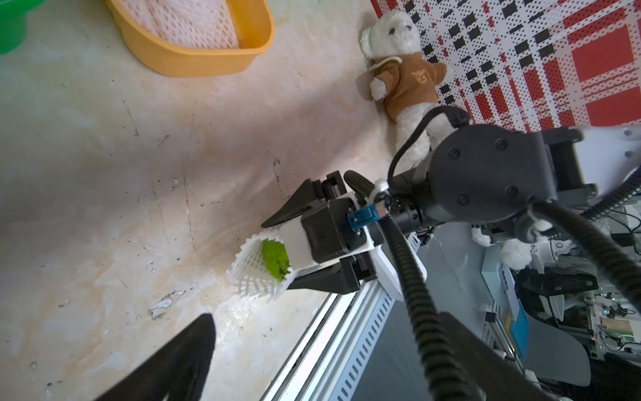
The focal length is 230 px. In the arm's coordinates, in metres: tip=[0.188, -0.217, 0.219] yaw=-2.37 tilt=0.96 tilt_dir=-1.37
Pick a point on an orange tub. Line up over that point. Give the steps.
Orange tub: at (177, 61)
Going straight down, the gripper lands at: (324, 325)
Gap right in the image ≈ -0.072 m
Gap up in the image ≈ 0.213 m
Image right, in the arm's axes = (cos(yaw), sin(yaw)) = (cos(-2.37), sin(-2.37)) = (-0.717, -0.697)
Image up, in the arm's axes = (-sin(yaw), cos(yaw)) = (0.697, -0.717)
Move = gap right × image right + gap up × image up = -0.072 × (-0.717, -0.697) + 0.213 × (0.697, -0.717) = (0.200, -0.103) m
Target = tip + move = (0.188, -0.217) + (0.200, -0.103) = (0.388, -0.320) m
Length of the move = √(0.200² + (-0.103)²) = 0.225 m
Lined up already (within 0.02 m)? 0.225 ≥ 0.02, so no
